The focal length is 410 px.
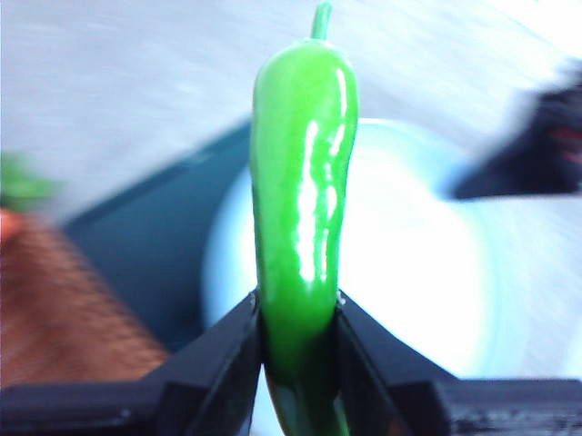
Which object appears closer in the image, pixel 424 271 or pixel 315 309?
pixel 315 309

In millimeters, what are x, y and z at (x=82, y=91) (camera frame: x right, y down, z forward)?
(-232, -138, 448)

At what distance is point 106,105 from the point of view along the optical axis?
1.457 ft

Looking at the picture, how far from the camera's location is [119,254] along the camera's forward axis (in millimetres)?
355

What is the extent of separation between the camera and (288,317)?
0.107m

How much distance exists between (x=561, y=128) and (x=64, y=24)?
534 mm

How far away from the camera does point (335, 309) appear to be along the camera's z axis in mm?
115

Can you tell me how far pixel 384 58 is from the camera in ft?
1.893

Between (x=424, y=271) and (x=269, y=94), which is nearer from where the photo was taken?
(x=269, y=94)

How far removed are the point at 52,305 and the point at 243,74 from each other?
0.339 meters

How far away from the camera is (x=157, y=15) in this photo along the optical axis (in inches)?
21.06

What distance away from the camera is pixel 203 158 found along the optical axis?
0.427 metres

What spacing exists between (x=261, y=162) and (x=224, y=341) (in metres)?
0.044

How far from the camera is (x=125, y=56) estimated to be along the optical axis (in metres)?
0.486

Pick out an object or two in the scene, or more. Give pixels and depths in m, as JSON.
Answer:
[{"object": "pepper", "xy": [306, 208], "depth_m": 0.102}, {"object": "plate", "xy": [408, 272], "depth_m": 0.395}]

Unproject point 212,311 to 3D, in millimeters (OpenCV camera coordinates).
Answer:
(-71, 78, 345)

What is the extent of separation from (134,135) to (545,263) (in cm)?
45.5

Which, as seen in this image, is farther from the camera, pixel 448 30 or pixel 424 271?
pixel 448 30
